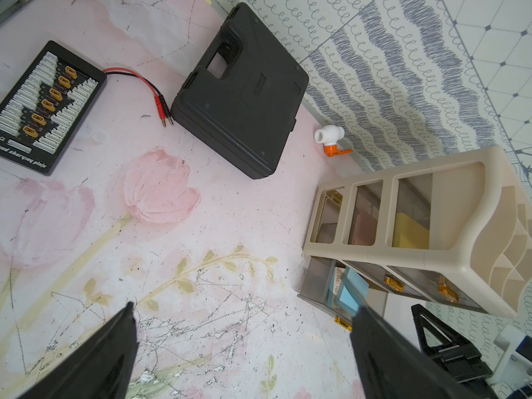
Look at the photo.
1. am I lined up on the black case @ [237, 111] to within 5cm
yes
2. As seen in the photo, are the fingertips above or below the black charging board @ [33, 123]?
In the photo, the fingertips are below the black charging board @ [33, 123].
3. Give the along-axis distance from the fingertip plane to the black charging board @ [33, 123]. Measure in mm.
201mm ahead.
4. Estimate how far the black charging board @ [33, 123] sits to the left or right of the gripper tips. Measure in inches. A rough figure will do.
My estimate is 10in left.
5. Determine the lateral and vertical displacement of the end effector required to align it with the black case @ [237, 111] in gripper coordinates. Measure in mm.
Move the gripper 12mm left and 34mm up.
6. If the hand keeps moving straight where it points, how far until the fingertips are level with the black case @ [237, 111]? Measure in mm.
Close to 303mm.
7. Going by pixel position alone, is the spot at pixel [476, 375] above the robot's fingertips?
No.
